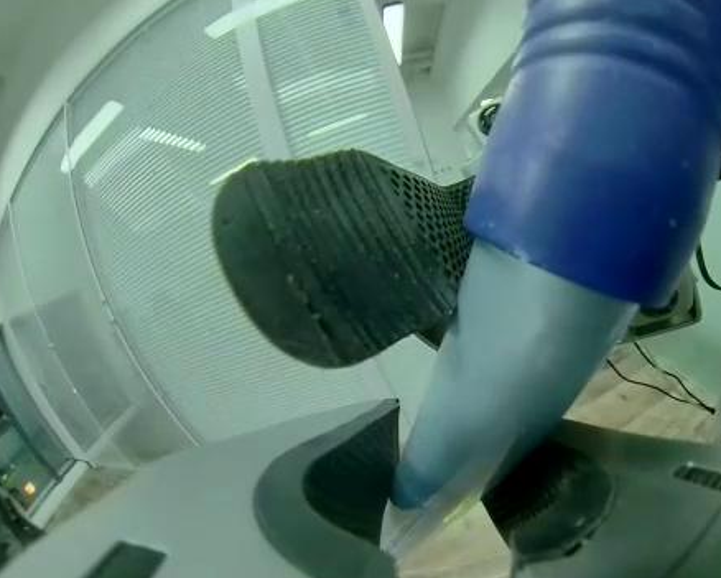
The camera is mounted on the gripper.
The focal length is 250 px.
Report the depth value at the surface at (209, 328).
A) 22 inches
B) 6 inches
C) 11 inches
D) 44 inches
D) 44 inches

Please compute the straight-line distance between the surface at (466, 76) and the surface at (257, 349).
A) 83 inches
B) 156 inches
B) 156 inches

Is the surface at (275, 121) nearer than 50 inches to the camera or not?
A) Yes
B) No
A) Yes

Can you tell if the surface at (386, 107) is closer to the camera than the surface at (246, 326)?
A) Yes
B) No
A) Yes

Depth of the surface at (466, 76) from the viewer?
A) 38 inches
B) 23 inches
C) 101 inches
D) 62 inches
C) 101 inches

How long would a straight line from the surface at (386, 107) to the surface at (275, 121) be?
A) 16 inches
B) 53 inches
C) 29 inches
A) 16 inches

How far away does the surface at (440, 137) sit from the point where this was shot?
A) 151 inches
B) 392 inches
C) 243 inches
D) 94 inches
A) 151 inches

